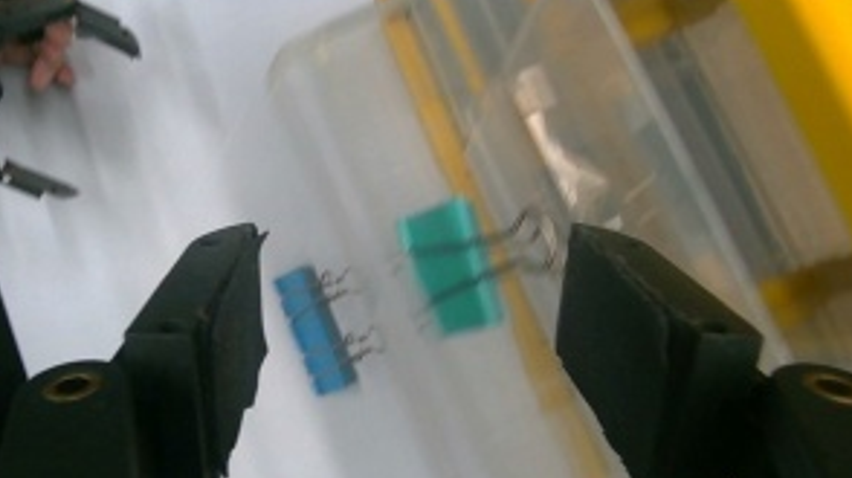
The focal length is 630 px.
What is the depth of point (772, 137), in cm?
20.7
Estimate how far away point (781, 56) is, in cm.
13.3
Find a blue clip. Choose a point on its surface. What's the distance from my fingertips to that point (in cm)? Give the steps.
Where the fingertips would meet: pixel (411, 294), depth ≈ 11.2 cm
Blue clip: pixel (299, 288), depth ≈ 41.0 cm
Ahead = object depth - fingertip depth = 41.0 - 11.2 = 29.8 cm
Right of the fingertips ≈ -4.9 cm
Down from the fingertips ≈ 1.4 cm
Total distance = √(ahead² + right² + down²) = √(29.8² + (-4.9)² + 1.4²) = 30.2 cm
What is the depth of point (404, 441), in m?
0.416
